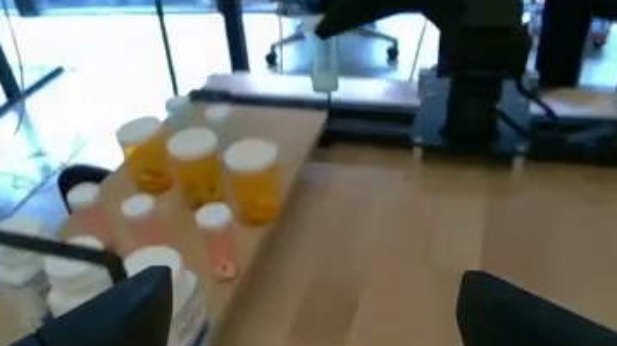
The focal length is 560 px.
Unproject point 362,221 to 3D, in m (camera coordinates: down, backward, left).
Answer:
(0.049, -0.563, -0.053)

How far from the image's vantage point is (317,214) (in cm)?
57.8

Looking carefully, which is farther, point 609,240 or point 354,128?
point 354,128

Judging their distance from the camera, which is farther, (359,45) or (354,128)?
(359,45)

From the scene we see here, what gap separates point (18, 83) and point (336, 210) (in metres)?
2.913

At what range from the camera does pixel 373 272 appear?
0.502m

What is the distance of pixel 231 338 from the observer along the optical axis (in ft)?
1.479

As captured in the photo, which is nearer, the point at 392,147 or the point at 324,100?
the point at 392,147

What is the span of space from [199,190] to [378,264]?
0.581 feet

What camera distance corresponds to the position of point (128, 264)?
1.123ft

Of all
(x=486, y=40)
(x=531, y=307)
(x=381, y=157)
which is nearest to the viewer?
(x=531, y=307)

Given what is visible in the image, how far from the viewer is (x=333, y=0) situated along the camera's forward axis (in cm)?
47.2

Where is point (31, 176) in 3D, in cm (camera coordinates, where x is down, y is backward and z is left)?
(1.4, -224.5, 115.6)

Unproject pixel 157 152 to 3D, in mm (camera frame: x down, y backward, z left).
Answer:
(-20, -526, 145)

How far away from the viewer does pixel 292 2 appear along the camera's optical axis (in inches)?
104.74

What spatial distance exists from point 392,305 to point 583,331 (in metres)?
0.403

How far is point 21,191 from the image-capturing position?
2.152 meters

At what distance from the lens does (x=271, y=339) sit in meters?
0.447

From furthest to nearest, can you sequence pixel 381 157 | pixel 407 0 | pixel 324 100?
pixel 324 100 > pixel 381 157 > pixel 407 0

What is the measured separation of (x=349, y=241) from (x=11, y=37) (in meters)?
3.508

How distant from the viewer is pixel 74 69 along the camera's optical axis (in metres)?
3.133

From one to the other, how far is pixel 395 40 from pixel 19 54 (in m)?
2.268

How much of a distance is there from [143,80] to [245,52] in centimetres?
83.8
